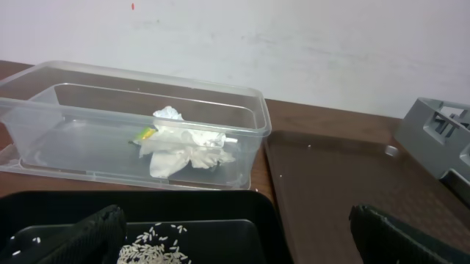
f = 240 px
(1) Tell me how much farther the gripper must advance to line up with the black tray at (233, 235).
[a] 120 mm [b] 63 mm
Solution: [a] 120 mm
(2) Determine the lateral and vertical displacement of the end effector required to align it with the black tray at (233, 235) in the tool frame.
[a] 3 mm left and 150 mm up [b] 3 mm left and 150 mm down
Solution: [b] 3 mm left and 150 mm down
